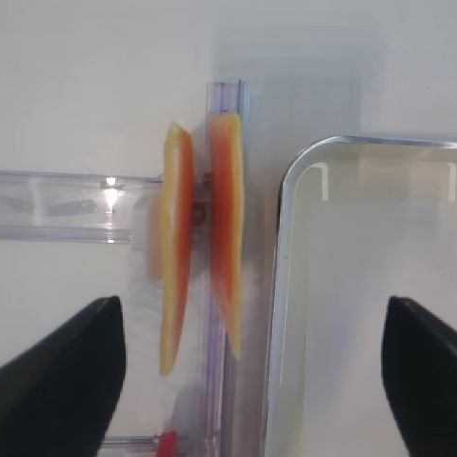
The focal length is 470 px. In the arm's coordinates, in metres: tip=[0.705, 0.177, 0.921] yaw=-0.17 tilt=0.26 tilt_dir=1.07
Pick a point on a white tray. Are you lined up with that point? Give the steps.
White tray: pixel (288, 190)
Going straight down, the gripper lands at: (241, 269)
Error right in the image ~ 0.031 m
Error up in the image ~ 0.019 m
Image right, in the arm's axes = (cos(yaw), sin(yaw)) = (cos(-0.17), sin(-0.17)) = (0.986, -0.169)
Image up, in the arm's axes = (-sin(yaw), cos(yaw)) = (0.169, 0.986)
Move = error right * image right + error up * image up = 0.031 * (0.986, -0.169) + 0.019 * (0.169, 0.986) = (0.034, 0.013) m
New position = tip + move = (0.705, 0.177) + (0.034, 0.013) = (0.739, 0.190) m
Distance to move = sqrt(0.034**2 + 0.013**2) = 0.036 m
Lined up (within 0.02 m)? 0.036 >= 0.02, so no
